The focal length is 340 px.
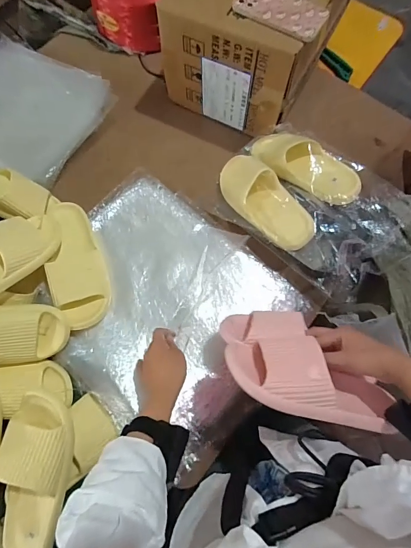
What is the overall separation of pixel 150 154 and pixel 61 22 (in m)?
0.476

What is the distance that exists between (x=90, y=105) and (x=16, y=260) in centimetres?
40.9

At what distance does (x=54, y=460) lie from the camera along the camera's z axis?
0.515m

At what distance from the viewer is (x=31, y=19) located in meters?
1.123

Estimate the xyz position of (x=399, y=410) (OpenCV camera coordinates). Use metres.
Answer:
(0.247, 0.174, 0.442)

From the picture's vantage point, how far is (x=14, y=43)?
831 millimetres

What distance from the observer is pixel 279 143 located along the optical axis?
691 millimetres

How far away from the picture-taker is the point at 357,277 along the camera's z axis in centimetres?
65.4

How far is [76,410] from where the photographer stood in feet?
1.887

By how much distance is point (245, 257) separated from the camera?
2.240ft

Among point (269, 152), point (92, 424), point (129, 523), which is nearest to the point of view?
point (129, 523)

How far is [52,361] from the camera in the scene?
629mm

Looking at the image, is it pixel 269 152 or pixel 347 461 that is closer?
pixel 347 461

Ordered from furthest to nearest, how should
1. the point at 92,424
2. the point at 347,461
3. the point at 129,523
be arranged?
1. the point at 92,424
2. the point at 347,461
3. the point at 129,523

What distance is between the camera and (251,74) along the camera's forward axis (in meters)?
0.641

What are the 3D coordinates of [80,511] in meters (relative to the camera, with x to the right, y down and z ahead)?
(-0.124, 0.234, 0.339)

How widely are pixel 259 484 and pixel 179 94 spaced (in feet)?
2.502

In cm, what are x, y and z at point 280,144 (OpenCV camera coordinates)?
(15.2, -26.3, 68.8)

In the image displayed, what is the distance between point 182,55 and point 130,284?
18.43 inches

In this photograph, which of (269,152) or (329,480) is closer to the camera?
(329,480)

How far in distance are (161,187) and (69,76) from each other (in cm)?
34.5

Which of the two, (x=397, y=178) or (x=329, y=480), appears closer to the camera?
(x=329, y=480)

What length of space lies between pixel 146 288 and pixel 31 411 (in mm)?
280
